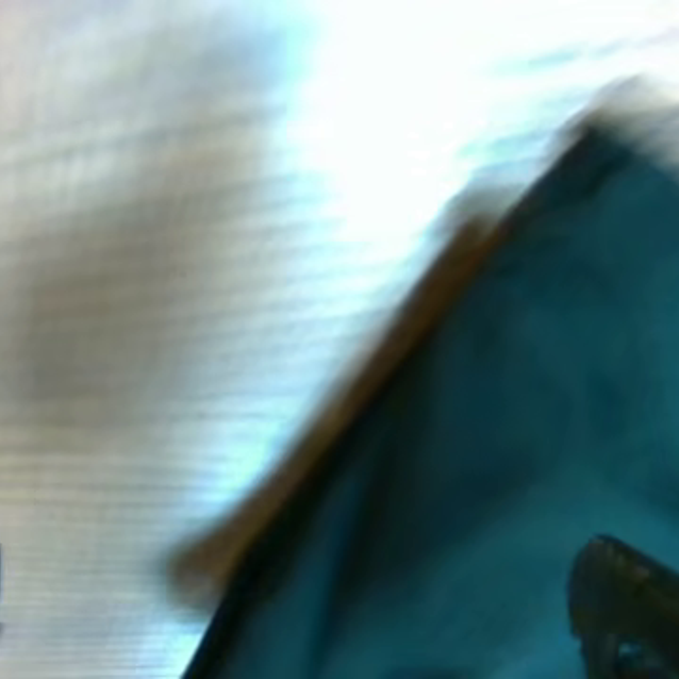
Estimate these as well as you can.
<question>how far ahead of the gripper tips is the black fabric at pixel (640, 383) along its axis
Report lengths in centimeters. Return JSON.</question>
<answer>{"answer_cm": 9}</answer>
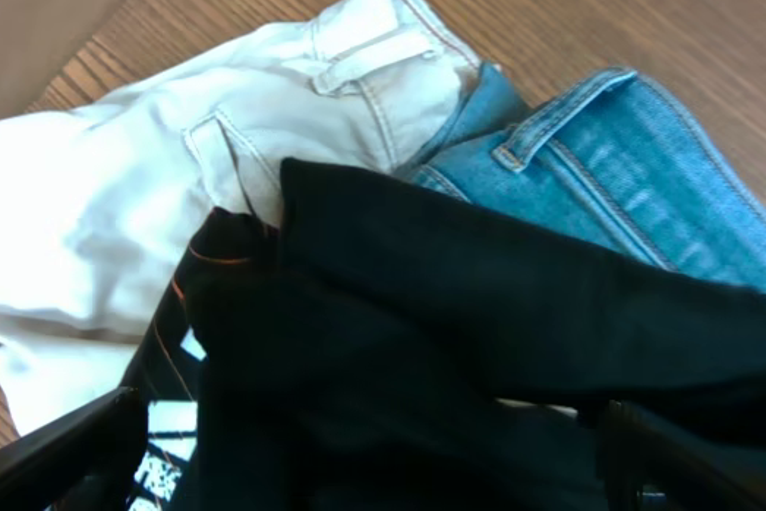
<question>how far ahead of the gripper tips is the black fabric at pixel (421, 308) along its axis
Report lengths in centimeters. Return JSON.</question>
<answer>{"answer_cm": 4}</answer>
